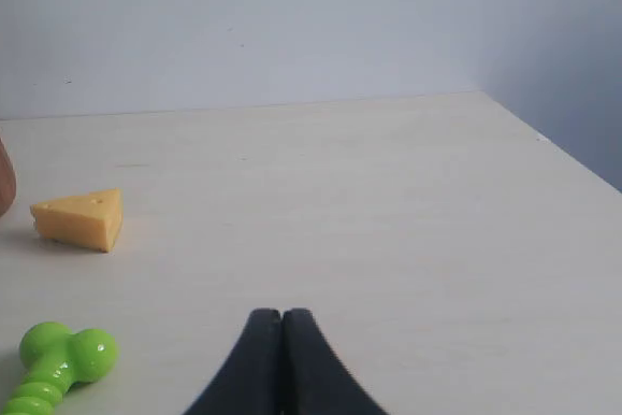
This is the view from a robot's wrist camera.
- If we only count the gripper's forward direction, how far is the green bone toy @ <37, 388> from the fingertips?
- Roughly 5.3 in.
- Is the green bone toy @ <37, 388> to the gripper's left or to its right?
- Left, as far as I can tell.
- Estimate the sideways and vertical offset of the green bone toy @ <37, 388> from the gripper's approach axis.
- Move 5.1 in to the left and 4.8 in down.
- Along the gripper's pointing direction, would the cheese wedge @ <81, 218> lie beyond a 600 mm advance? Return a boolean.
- False
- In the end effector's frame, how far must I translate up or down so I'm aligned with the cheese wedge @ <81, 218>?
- For the arm to point straight at the cheese wedge @ <81, 218>, its up/down shift in the end effector's frame is 3.4 in down.
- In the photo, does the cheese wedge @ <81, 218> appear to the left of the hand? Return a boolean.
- True
